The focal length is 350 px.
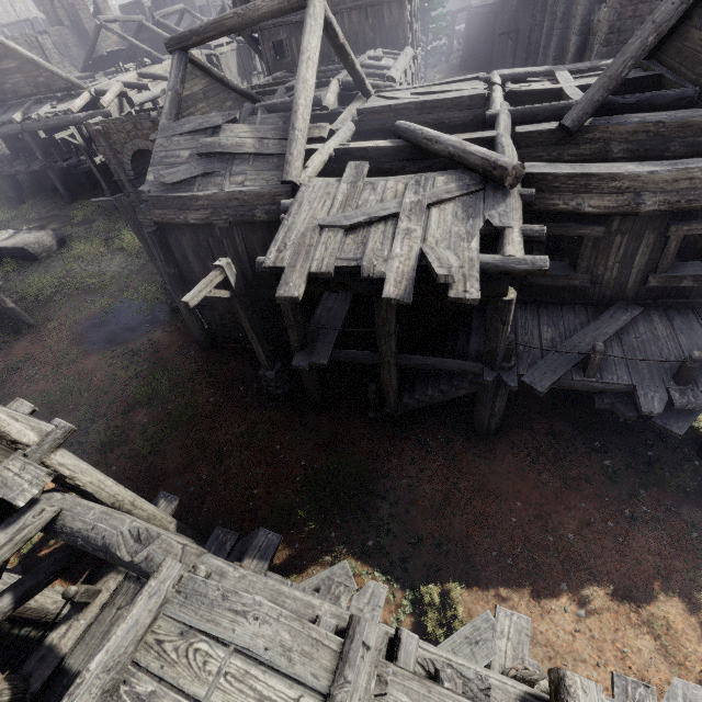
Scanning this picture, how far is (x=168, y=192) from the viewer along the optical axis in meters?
9.44

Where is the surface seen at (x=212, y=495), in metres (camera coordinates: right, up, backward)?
(-3.66, -3.80, -9.25)

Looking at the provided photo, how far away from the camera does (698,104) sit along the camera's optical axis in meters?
8.36

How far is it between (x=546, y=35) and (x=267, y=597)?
32812mm

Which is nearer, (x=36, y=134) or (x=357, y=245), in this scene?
(x=357, y=245)

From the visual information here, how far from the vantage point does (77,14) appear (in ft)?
153

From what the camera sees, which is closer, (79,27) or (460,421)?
(460,421)

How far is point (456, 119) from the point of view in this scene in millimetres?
11844

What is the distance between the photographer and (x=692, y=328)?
24.5 feet

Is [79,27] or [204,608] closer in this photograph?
[204,608]

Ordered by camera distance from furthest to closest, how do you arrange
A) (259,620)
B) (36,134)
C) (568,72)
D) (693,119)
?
(36,134)
(568,72)
(693,119)
(259,620)

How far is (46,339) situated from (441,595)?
56.4 feet

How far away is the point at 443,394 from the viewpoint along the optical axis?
28.1 ft

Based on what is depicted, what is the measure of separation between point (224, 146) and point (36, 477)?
8302 millimetres

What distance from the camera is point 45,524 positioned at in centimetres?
469

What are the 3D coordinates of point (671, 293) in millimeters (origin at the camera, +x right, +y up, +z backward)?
(7091, 1273, -7758)

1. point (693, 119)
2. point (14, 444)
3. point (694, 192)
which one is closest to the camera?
point (14, 444)

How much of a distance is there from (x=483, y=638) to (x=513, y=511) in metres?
3.27

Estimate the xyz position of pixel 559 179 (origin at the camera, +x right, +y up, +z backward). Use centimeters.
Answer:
(405, 333, -680)

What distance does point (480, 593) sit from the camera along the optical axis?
23.0 feet

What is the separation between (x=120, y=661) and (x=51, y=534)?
256 cm

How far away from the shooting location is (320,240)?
6.90 m

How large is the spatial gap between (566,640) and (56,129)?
36.3 metres
